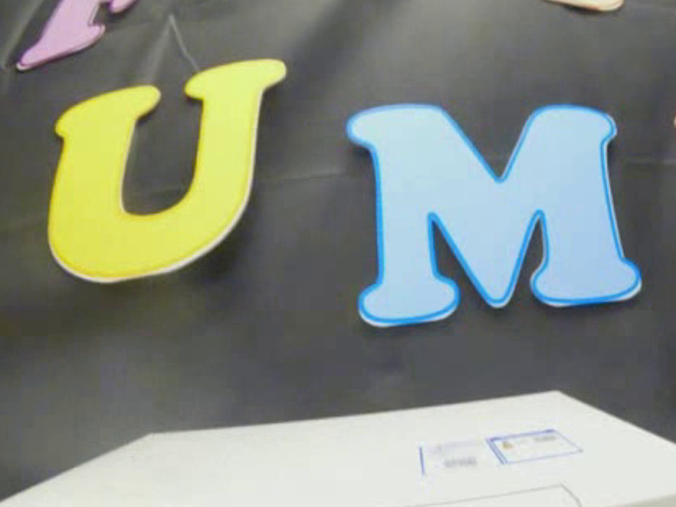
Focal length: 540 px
Prompt: Can you see whether the surface at (414, 2) or the surface at (535, 251) is farther from the camera?
A) the surface at (414, 2) B) the surface at (535, 251)
Response: A

Prompt: Quick one: depth of the surface at (156, 220)?
A) 1092 mm B) 642 mm
Response: B

Prompt: What's the camera's distance to the surface at (319, 12)?
A) 722 mm B) 368 mm
Response: A

Prompt: Please estimate how far the surface at (532, 18) lies from the surface at (455, 22).
A) 67 mm B) 232 mm C) 124 mm D) 434 mm
Response: C

Prompt: depth of the surface at (532, 18)
A) 1664 mm B) 1092 mm C) 469 mm D) 716 mm
Response: D

Prompt: what is distance of the surface at (347, 181) to the camera
A) 652 mm B) 160 mm C) 323 mm
Response: A

Prompt: Estimate how far from the lens the surface at (455, 22) is.
A) 354 mm B) 250 mm C) 502 mm D) 711 mm
Response: D

